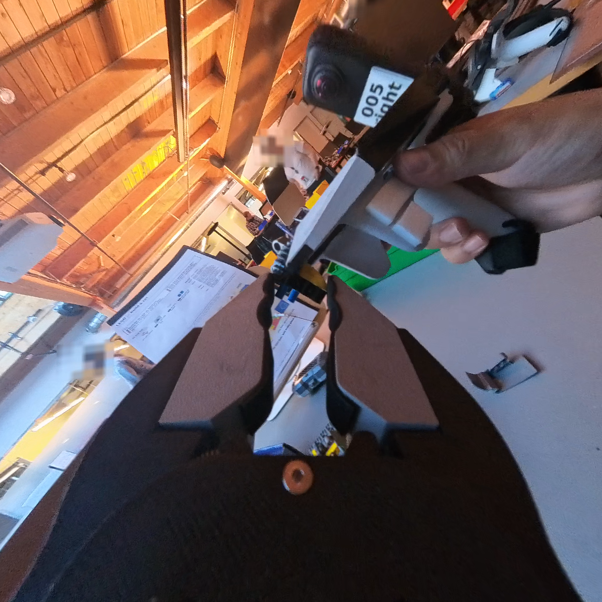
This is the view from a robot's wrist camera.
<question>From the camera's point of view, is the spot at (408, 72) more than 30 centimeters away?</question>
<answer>No.</answer>
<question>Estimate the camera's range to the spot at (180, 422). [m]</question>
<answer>0.063 meters.</answer>
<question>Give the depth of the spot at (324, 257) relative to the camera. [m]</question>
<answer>0.172 meters.</answer>
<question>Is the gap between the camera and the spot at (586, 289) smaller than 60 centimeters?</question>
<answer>Yes.</answer>
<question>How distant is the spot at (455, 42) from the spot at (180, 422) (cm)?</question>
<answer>403.6 centimeters.</answer>
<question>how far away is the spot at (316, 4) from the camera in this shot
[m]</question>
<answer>4.904 meters.</answer>
